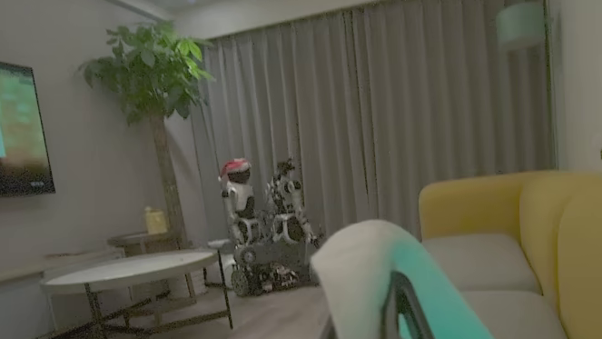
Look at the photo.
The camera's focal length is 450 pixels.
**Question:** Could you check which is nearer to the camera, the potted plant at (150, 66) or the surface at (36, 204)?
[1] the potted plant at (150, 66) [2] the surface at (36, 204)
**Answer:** [2]

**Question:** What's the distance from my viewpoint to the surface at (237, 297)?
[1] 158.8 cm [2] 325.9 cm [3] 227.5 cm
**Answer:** [2]

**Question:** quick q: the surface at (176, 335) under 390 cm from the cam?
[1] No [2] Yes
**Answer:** [2]

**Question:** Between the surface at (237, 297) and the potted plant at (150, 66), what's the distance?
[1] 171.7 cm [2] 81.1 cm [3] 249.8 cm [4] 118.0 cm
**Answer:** [1]

